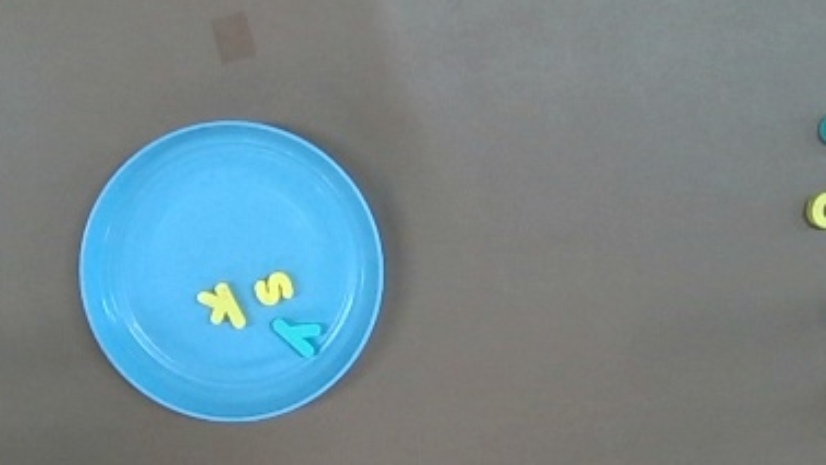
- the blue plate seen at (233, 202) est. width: 19.7 centimetres
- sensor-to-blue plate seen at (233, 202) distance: 56.6 centimetres
